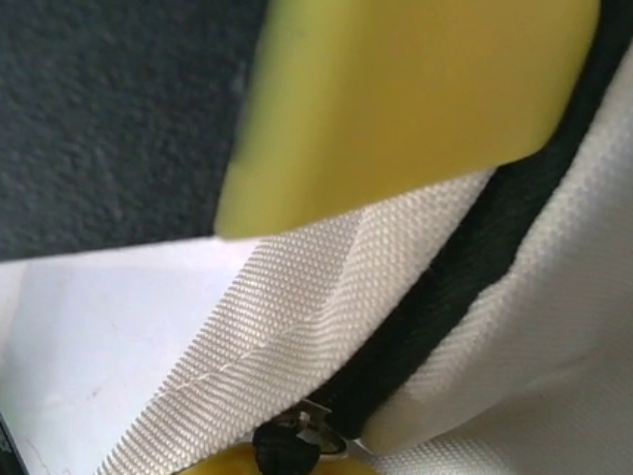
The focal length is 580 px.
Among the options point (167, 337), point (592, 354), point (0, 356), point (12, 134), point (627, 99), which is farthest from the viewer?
point (0, 356)

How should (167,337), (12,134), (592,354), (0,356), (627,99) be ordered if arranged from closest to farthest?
(12,134) → (627,99) → (592,354) → (167,337) → (0,356)

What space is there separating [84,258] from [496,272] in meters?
0.272

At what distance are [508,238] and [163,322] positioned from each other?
0.655 ft

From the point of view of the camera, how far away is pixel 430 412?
0.276 ft

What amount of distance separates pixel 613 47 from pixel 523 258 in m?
0.025

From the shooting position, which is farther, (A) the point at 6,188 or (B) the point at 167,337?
(B) the point at 167,337

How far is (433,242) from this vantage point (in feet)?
0.229

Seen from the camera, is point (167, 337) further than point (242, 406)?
Yes

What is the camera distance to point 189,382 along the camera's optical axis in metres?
0.075

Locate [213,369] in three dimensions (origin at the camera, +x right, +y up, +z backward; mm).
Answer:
(-14, -17, -75)

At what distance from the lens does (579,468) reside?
4.87 inches

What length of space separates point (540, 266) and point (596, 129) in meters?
0.017

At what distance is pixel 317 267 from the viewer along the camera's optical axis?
0.261 ft

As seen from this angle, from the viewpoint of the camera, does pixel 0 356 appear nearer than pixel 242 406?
No

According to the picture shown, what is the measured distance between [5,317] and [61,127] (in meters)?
0.401

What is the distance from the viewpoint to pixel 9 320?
0.371m

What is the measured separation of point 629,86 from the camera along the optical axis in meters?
0.064

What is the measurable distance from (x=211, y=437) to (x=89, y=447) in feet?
0.832

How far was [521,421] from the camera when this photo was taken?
13.0 cm

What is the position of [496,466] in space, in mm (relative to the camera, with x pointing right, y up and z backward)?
(39, -50, -126)

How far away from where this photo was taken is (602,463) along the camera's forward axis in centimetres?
12.3

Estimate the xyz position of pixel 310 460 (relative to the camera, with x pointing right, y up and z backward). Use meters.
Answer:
(-0.001, -0.032, -0.082)
